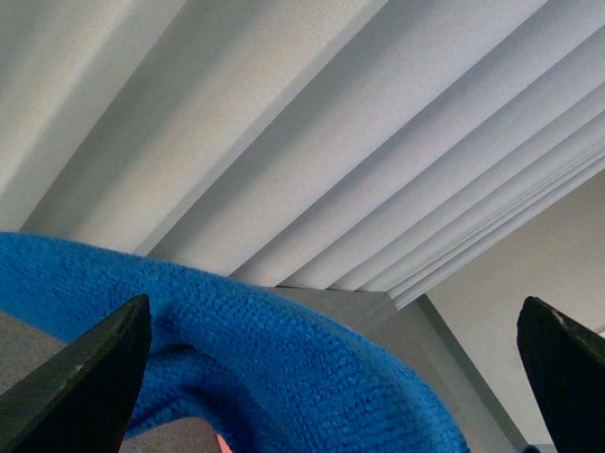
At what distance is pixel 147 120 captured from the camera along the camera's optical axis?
0.424 m

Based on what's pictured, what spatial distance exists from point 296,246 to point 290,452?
2.077 ft

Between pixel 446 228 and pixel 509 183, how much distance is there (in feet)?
0.495

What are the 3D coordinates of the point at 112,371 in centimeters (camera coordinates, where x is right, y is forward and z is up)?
(-3.5, 8.1, -2.7)

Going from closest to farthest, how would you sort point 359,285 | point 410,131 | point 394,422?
point 394,422
point 410,131
point 359,285

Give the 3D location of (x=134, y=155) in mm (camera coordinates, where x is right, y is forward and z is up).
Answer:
(-172, 451, 73)

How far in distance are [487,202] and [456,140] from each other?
0.353m

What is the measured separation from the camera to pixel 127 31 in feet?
0.990

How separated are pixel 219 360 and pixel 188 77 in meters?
0.350

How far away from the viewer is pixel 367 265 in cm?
98.4

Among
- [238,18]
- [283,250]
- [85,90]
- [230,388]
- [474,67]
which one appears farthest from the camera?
[283,250]

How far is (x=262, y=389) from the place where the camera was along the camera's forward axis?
0.324ft

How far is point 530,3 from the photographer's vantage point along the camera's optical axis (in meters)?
0.452

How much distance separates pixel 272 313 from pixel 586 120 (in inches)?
34.74

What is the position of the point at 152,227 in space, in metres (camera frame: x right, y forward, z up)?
(-0.171, 0.505, -0.001)

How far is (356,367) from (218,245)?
55.7 cm

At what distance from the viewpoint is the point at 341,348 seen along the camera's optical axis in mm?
91

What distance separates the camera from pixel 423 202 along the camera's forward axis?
2.602ft

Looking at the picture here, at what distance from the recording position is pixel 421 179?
29.14 inches

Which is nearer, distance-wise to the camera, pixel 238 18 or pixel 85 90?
pixel 85 90

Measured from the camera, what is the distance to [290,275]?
2.581 feet

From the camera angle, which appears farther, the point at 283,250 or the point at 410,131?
the point at 283,250

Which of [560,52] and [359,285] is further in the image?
[359,285]
